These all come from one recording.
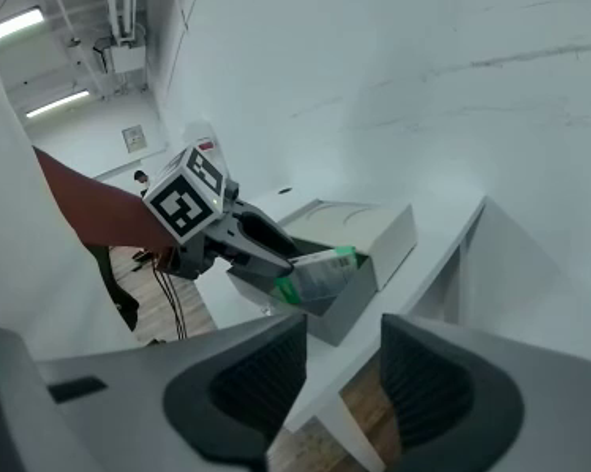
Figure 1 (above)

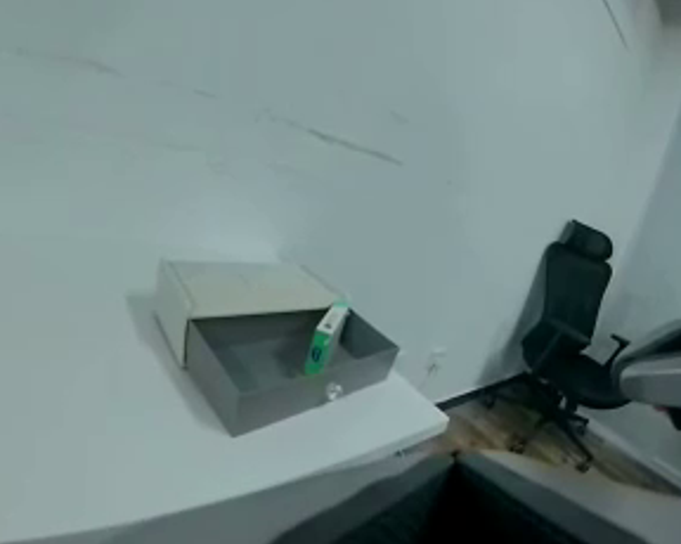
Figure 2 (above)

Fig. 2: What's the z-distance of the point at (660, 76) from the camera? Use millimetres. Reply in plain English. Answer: Maybe 1311 mm.
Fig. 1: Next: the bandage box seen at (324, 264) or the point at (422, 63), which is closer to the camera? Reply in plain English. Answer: Closer: the bandage box seen at (324, 264)
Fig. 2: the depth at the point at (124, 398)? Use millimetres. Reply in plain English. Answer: It's about 323 mm away.
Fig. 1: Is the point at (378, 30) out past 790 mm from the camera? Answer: nope
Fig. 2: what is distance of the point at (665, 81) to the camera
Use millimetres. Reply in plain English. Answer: Its depth is about 1292 mm.
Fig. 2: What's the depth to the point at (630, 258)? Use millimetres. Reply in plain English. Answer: Close to 1514 mm.
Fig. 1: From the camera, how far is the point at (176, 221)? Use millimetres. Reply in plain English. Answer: That's 241 mm.
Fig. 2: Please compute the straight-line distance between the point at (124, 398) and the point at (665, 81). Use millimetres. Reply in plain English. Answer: Around 2466 mm.
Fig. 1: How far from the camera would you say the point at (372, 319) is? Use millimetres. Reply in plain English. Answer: Close to 279 mm.
